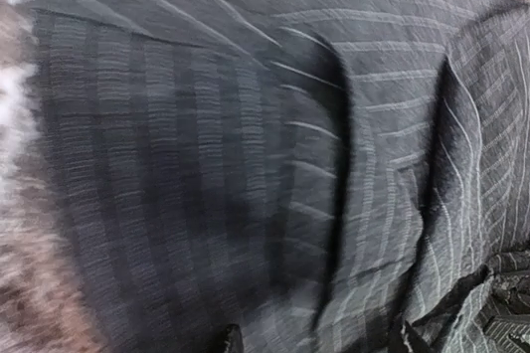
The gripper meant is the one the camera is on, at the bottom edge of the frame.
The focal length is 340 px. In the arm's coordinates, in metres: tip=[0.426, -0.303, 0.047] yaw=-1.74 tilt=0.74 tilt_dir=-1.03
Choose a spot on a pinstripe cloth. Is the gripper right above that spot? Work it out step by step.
Pinstripe cloth: at (294, 106)
Spot straight below the gripper: (276, 310)
Gap right in the image ≈ 0.008 m
Gap up in the image ≈ 0.072 m
Image right, in the arm's axes = (cos(yaw), sin(yaw)) = (cos(-1.74), sin(-1.74)) = (-0.168, -0.986)
Image up, in the arm's axes = (-sin(yaw), cos(yaw)) = (0.986, -0.168)
Move = gap right × image right + gap up × image up = 0.008 × (-0.168, -0.986) + 0.072 × (0.986, -0.168) = (0.070, -0.020) m
Target = tip + move = (0.426, -0.303) + (0.070, -0.020) = (0.496, -0.323) m
Distance to move = √(0.070² + (-0.020)²) = 0.073 m
Lined up (within 0.02 m)? 0.073 ≥ 0.02, so no
